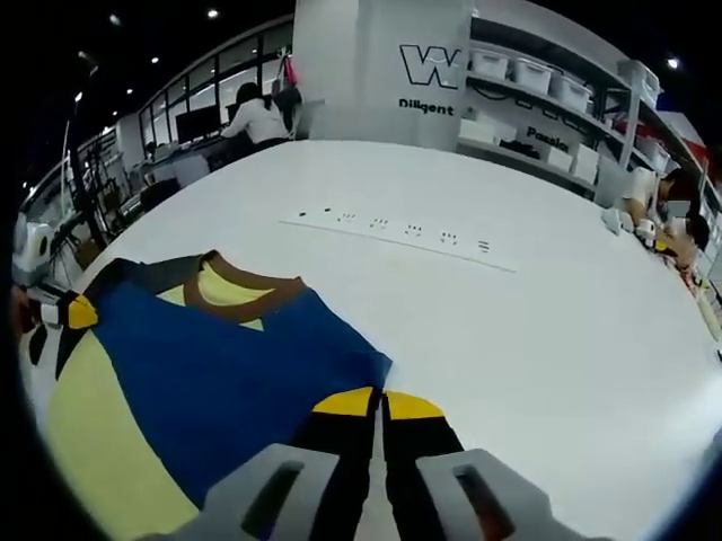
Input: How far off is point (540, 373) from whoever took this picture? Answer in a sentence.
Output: Its depth is about 0.137 meters.
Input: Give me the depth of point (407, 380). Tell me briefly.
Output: 0.139 meters from the camera.
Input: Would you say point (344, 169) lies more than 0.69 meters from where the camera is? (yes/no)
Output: no
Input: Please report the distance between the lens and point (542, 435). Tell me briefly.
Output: Maybe 0.102 meters.
